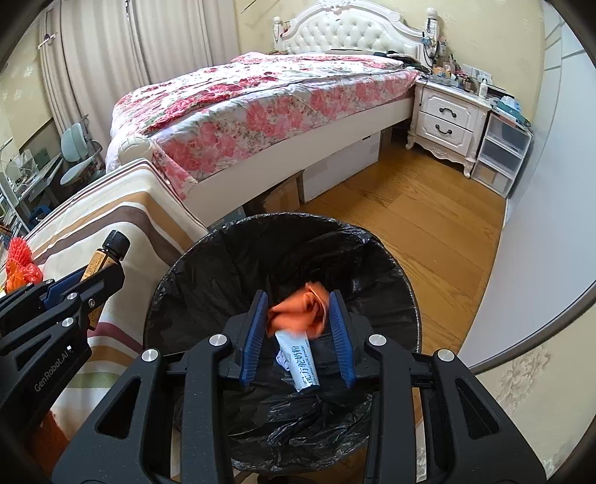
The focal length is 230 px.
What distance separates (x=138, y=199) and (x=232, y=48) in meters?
3.132

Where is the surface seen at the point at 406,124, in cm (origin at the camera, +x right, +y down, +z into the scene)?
(81.2, -87.6, 143.7)

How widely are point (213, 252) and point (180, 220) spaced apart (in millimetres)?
90

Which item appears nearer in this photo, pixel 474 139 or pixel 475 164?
pixel 474 139

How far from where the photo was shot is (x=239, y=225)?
10.65 inches

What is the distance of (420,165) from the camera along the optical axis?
1.316 meters

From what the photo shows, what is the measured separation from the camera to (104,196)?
0.789ft

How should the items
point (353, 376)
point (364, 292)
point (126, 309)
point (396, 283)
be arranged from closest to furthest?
point (353, 376), point (126, 309), point (396, 283), point (364, 292)

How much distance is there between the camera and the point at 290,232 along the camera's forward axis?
281mm

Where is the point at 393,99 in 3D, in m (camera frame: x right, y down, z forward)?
(0.549, -0.815, 1.063)

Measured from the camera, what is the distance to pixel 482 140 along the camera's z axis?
3.322 ft

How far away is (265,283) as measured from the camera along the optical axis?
1.018 ft

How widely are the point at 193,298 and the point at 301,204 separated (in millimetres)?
918

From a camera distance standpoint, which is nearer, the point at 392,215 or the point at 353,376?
the point at 353,376

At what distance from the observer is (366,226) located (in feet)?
3.263

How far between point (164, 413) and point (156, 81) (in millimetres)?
2964

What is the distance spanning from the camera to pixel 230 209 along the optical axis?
0.763 m

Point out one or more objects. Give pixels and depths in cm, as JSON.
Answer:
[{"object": "orange wrapper", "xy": [298, 311], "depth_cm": 11.4}, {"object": "trash bin", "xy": [282, 218], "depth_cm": 27.3}]
